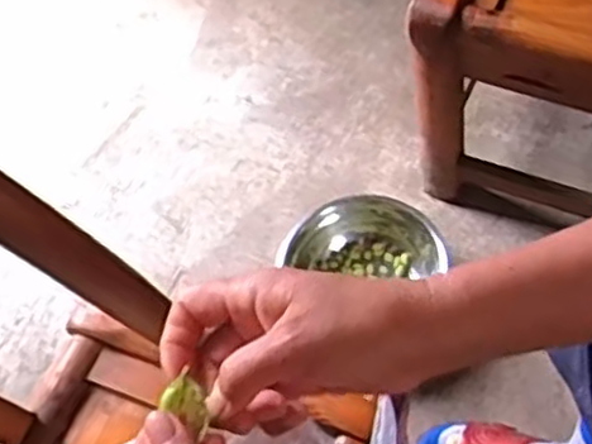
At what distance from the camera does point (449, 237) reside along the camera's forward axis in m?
1.057

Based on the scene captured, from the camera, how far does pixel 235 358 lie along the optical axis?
39.5cm

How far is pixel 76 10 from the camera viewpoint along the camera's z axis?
1.345 meters

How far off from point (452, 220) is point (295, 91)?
0.310 m

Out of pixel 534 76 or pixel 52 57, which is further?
pixel 52 57

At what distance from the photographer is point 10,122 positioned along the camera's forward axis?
1230 mm

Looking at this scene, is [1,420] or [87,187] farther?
[87,187]

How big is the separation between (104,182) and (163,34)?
0.267 meters

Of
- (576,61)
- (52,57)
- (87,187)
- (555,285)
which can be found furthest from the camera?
(52,57)

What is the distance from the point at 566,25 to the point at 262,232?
47.7 centimetres

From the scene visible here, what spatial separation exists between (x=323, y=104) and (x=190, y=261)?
0.294 meters

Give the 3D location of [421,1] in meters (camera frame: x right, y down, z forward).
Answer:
(0.125, -0.219, 0.824)

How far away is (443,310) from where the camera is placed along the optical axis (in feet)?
1.272

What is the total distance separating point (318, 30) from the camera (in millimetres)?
1259

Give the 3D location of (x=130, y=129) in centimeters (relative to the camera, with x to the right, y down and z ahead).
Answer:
(-22.8, -13.0, 121.2)

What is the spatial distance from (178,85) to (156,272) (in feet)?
0.987

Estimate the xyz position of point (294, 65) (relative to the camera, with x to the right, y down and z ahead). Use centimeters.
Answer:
(-0.2, -22.8, 123.0)

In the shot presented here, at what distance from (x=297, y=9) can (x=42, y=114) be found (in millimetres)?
400

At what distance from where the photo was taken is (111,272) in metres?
0.614

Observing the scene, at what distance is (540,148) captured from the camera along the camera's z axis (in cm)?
109.4

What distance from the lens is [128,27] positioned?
4.327 ft

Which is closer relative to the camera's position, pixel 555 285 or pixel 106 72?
pixel 555 285

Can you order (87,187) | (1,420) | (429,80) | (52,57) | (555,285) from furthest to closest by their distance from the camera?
(52,57) → (87,187) → (429,80) → (1,420) → (555,285)
